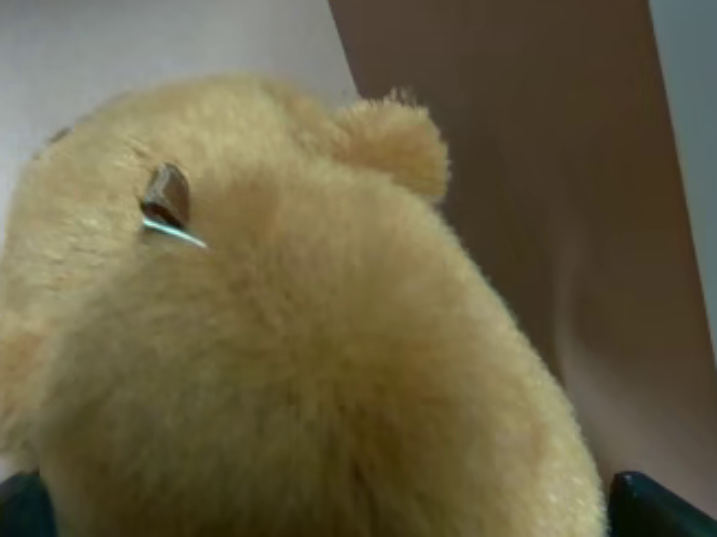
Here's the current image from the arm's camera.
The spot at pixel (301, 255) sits 0.075 m from the camera.
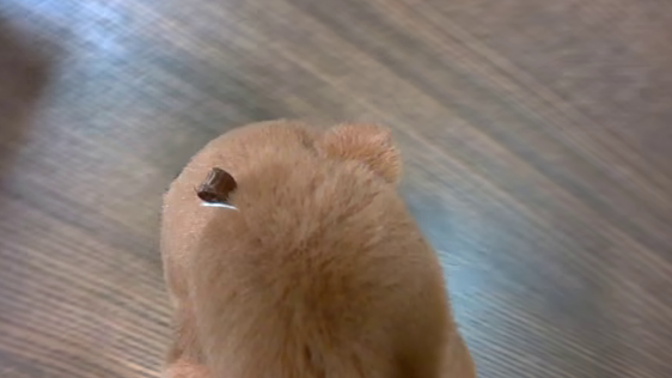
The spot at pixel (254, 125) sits 0.133 m from the camera.
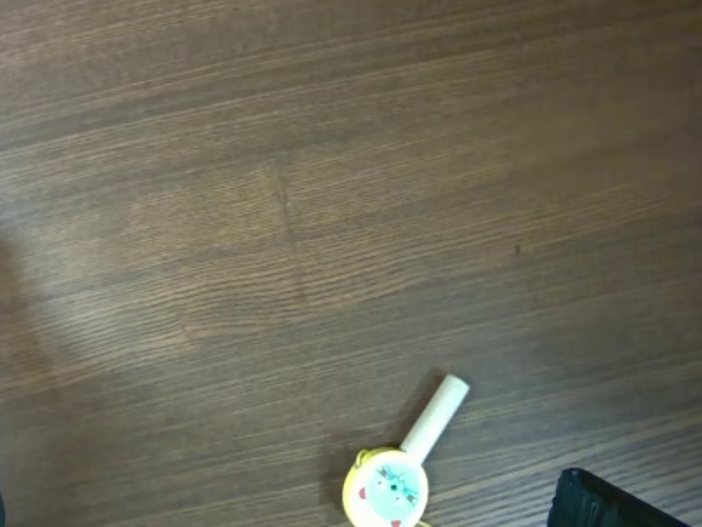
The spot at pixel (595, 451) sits 0.349 m from the camera.
